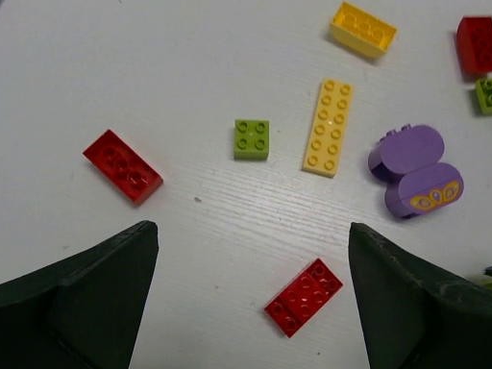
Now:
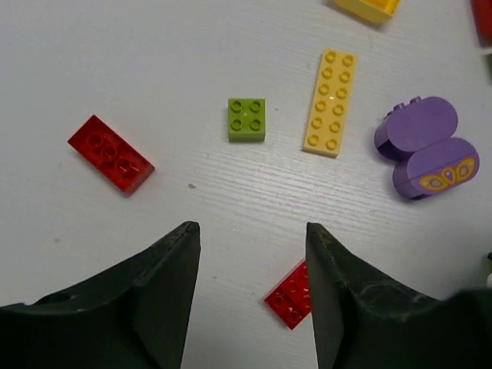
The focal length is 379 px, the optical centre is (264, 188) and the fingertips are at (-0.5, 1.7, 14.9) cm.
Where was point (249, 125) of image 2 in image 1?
[254, 144]
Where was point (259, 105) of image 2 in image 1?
[264, 126]
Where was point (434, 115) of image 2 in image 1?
[423, 142]
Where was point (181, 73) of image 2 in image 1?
[191, 94]
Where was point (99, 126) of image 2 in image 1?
[113, 140]
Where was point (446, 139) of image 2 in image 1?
[434, 164]
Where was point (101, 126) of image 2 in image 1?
[115, 140]
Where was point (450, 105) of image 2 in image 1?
[437, 133]
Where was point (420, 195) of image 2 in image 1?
[410, 214]
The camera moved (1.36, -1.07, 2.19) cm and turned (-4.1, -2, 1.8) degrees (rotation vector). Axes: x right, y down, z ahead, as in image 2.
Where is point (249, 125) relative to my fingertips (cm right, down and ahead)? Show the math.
Same point in image 1: (254, 144)
Lens distortion: small
Corrected for the turn = (254, 144) rotated by (4.1, 2, -1.8) degrees = (265, 116)
Parallax in x = 265 − 249 = 16 px
Pixels from centre = 265 − 264 = 1 px
Depth = (focal length × move right − pixels from centre × move ahead) ÷ parallax = (379 × 1.36 − 1 × 2.19) ÷ 16 = (515.44 − 2.19) ÷ 16 = 513.25 ÷ 16 = 32.1 cm
Right of the camera = (x − centre x) × depth ÷ focal length = (249 − 264) × 32.1 ÷ 379 = -1.3 cm
Down from the camera = (y − centre y) × depth ÷ focal length = (125 − 188) × 32.1 ÷ 379 = -5.3 cm
From the fingertips = (right, down, depth) − fingertips = (-1.3, -5.3, 32.1) − (-0.5, 1.7, 14.9) = (-0.8, -7.0, 17.2) cm
Would the fingertips close on that exact spot? no
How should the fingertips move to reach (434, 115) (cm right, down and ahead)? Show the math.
Same point in image 1: (423, 142)
Lens distortion: small
Corrected for the turn = (423, 142) rotated by (4.1, 2, -1.8) degrees = (439, 108)
Parallax in y = 108 − 115 = -7 px, too small to triangulate
Depth ≈ 31.1 cm
Right of the camera ≈ 14.1 cm
Down from the camera ≈ -6.0 cm
From the fingertips = (right, down, depth) − fingertips = (14.1, -6.0, 31.1) − (-0.5, 1.7, 14.9) = (14.6, -7.7, 16.2) cm
Would the fingertips close on that exact spot? no
